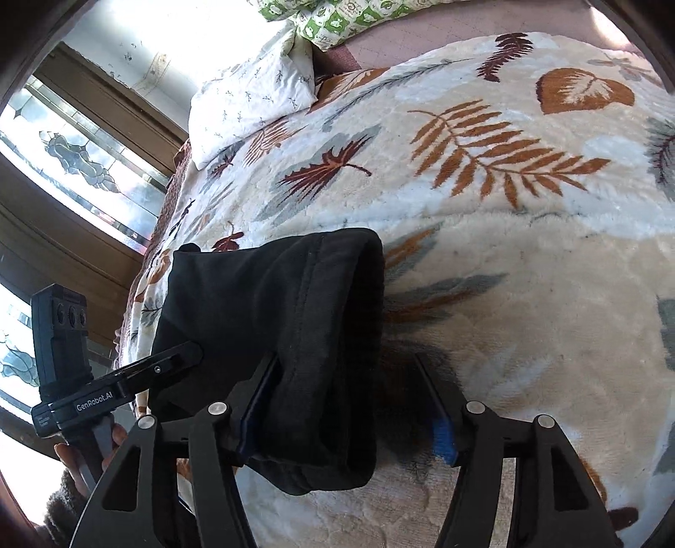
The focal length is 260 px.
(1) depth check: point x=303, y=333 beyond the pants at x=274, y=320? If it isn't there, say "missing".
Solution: no
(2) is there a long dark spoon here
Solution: no
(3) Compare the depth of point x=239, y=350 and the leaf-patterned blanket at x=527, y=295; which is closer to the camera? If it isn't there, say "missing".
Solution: the leaf-patterned blanket at x=527, y=295
